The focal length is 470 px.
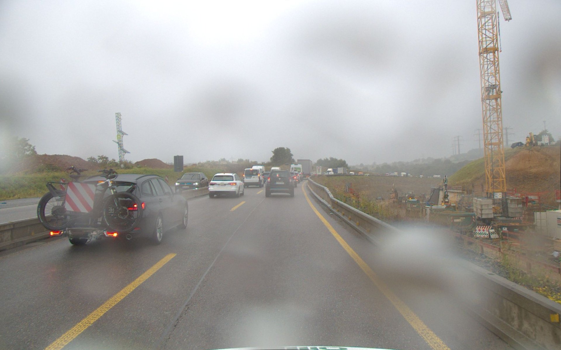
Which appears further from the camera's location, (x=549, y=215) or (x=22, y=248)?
(x=549, y=215)

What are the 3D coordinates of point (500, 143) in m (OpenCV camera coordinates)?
(23.79, -3.05, 51.97)

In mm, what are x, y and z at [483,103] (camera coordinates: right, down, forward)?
(22517, -7433, 53569)

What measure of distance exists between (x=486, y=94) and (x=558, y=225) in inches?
602

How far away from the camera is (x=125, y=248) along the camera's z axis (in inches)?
322

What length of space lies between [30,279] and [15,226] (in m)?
0.85

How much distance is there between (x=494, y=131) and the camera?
51993 millimetres

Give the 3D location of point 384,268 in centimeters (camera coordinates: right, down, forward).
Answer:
(165, 154, 785)

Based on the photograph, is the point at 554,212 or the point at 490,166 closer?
the point at 554,212

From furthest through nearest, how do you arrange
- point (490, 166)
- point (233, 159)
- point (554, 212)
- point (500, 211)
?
point (500, 211) > point (490, 166) > point (554, 212) > point (233, 159)

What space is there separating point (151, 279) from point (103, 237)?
4.88ft

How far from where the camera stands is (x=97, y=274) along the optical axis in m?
7.84

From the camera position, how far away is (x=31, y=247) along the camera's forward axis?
765cm

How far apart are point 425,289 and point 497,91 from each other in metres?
51.5

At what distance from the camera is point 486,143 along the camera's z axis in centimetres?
5362

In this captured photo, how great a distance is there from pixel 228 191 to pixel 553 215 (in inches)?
1376

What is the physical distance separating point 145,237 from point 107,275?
2.86 ft

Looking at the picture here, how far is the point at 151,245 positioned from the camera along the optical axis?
8.38m

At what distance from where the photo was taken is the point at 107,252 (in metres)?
8.10

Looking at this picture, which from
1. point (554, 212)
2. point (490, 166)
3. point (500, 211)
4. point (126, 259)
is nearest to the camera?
point (126, 259)

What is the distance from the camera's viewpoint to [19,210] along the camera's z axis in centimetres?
765

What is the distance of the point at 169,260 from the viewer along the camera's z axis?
27.6 feet

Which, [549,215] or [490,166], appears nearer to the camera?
[549,215]
